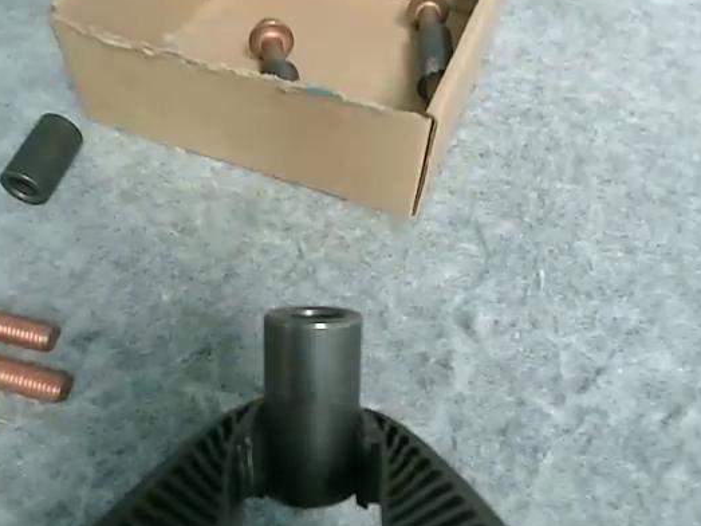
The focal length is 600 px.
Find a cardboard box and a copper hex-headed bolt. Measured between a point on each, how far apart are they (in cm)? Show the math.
Cardboard box: at (160, 63), depth: about 21.9 cm
Copper hex-headed bolt: at (270, 40), depth: about 27.5 cm
Gap across the image: about 4.6 cm
Depth gap = 27.5 - 21.9 = 5.6 cm
Straight-line distance = sqrt(gap across the image^2 + depth gap^2) = sqrt(4.6^2 + 5.6^2) = 7.2 cm
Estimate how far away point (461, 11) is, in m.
0.32
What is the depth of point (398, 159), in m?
0.22
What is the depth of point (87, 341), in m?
0.20
